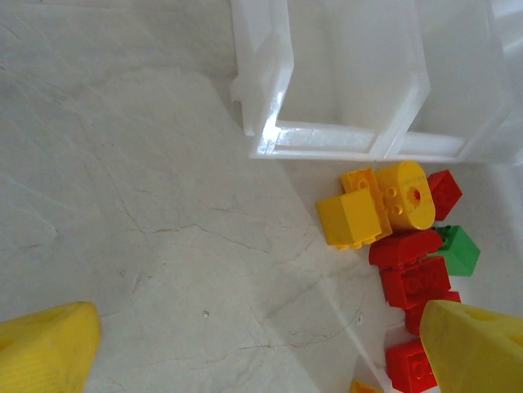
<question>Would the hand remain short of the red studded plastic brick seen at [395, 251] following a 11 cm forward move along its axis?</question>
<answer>Yes</answer>
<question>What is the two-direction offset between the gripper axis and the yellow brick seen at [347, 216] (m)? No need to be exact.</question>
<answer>Shift 0.07 m right and 0.05 m down.</answer>
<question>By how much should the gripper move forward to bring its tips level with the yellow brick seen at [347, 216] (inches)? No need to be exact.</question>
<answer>About 6 in along the axis.</answer>
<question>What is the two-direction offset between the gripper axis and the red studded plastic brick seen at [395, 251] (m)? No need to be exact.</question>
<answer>You'd move 0.11 m right and 0.08 m down.</answer>
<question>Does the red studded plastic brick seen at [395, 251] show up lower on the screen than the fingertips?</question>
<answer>No.</answer>
